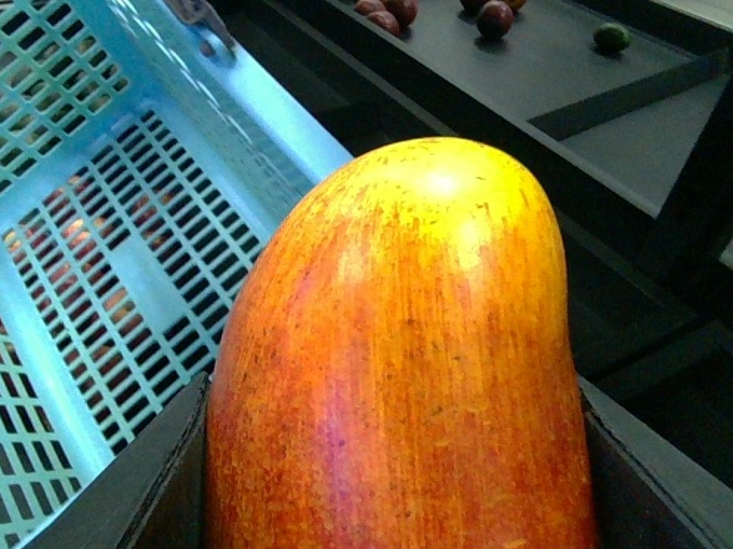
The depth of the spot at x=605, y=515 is 85mm.
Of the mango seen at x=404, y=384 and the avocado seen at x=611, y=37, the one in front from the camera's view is the mango.
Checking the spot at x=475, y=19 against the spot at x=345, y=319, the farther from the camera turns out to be the spot at x=475, y=19.
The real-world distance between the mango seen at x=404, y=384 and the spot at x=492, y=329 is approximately 14mm.
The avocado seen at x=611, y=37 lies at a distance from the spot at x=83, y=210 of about 1239mm.
